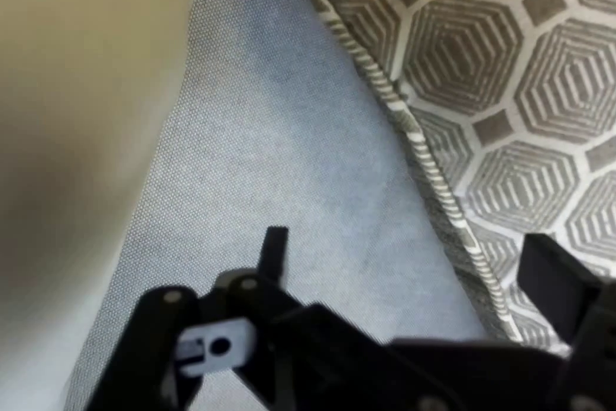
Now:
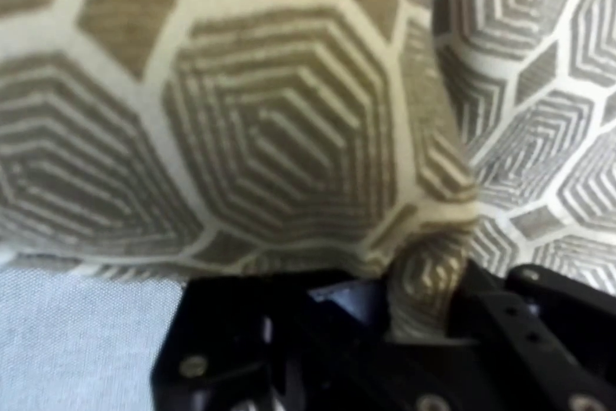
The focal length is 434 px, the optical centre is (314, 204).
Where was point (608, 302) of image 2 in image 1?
on the gripper
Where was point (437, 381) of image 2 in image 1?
on the gripper
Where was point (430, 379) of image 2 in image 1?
on the gripper
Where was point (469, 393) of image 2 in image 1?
on the gripper
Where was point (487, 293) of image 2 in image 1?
on the gripper
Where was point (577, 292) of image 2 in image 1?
on the gripper
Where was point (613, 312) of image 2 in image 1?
on the gripper
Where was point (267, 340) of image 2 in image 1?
on the gripper
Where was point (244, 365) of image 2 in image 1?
on the gripper
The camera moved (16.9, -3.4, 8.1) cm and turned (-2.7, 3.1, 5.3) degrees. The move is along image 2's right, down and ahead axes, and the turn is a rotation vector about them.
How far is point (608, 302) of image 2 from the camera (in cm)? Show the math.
Same point in image 1: it moves with the camera, so can't triangulate
Depth: about 10.9 cm
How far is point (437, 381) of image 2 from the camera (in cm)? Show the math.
Same point in image 1: it moves with the camera, so can't triangulate
Depth: about 7.5 cm
